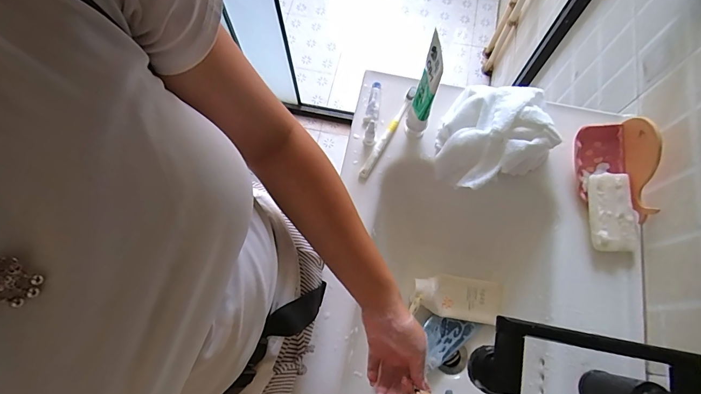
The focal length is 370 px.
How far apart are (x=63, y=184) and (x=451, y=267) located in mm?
594

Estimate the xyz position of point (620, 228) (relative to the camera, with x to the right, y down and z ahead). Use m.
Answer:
(0.401, 0.048, 0.535)

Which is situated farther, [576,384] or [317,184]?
[576,384]

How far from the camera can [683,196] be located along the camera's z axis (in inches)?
19.02

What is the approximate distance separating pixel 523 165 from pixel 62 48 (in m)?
0.581

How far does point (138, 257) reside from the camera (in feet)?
0.603

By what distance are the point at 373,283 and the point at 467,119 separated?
0.324 meters

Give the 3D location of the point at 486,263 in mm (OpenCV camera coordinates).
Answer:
(241, 119, 637)

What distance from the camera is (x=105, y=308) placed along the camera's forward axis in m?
0.176

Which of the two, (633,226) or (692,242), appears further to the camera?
(633,226)

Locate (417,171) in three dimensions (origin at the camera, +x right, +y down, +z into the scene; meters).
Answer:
(0.113, -0.040, 0.610)

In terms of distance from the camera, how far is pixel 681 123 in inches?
20.14

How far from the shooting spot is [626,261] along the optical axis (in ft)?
1.734

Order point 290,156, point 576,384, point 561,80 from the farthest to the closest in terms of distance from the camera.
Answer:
point 561,80
point 576,384
point 290,156

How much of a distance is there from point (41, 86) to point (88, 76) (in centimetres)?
1.8

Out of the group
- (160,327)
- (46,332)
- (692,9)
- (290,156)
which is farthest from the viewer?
(692,9)

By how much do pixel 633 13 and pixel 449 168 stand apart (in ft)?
1.625

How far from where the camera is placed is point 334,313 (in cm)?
52.7

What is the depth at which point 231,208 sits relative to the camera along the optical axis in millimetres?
233

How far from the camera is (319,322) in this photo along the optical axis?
1.715 ft

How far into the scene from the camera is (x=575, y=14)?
0.894 m

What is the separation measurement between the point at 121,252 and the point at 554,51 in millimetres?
1132

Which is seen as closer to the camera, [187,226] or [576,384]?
[187,226]
